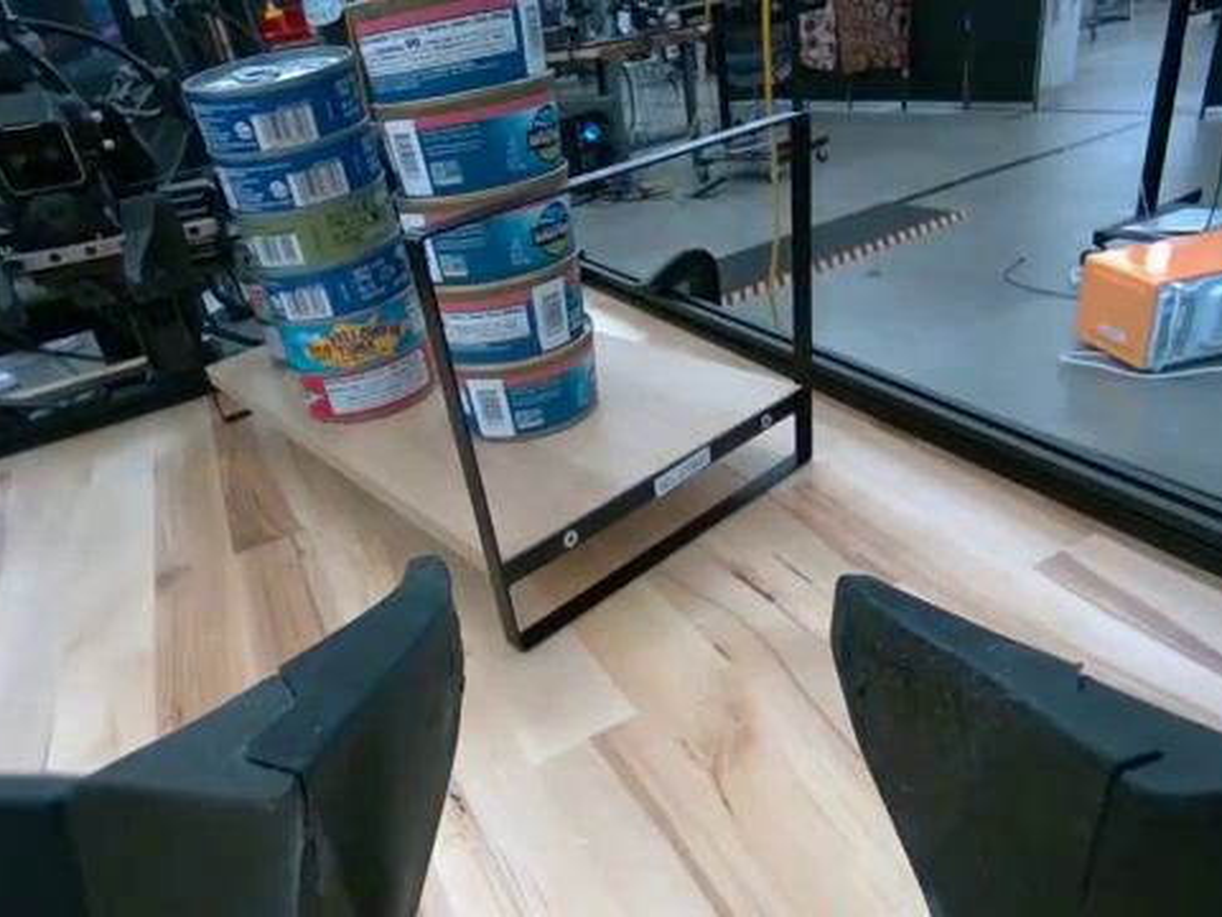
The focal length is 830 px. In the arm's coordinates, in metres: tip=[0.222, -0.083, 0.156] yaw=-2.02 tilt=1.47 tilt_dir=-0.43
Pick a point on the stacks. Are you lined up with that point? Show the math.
Stacks: at (444, 205)
Spot straight below the gripper: below the picture
Offset right in the picture ≈ -0.073 m
Offset up in the picture ≈ 0.292 m
Picture right, in the arm's axes = (cos(yaw), sin(yaw)) = (cos(-2.02), sin(-2.02)) = (-0.434, -0.901)
Picture up, in the arm's axes = (-sin(yaw), cos(yaw)) = (0.901, -0.434)
Move = offset right * picture right + offset up * picture up = -0.073 * (-0.434, -0.901) + 0.292 * (0.901, -0.434) = (0.295, -0.061) m
New position = tip + move = (0.222, -0.083) + (0.295, -0.061) = (0.517, -0.144) m
Length of the move = sqrt(0.295^2 + (-0.061)^2) = 0.301 m
Lined up (within 0.02 m)? 0.301 >= 0.02, so no
